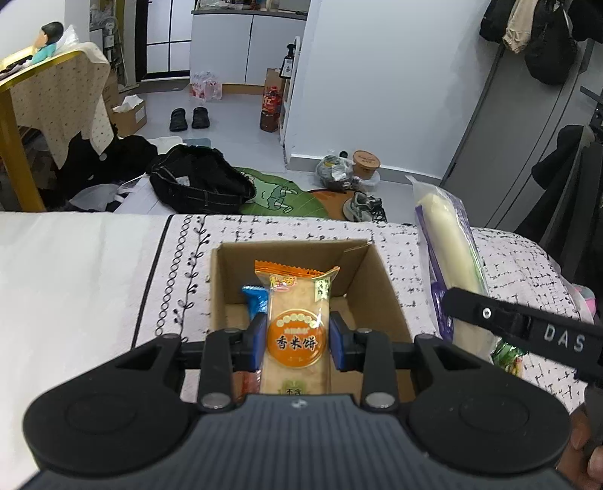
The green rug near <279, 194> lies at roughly 122 cm from the camera.
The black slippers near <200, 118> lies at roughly 153 cm from the camera.
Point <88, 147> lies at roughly 84 cm from the camera.
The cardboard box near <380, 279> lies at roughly 26 cm from the camera.
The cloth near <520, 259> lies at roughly 44 cm from the camera.
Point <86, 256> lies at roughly 32 cm from the camera.
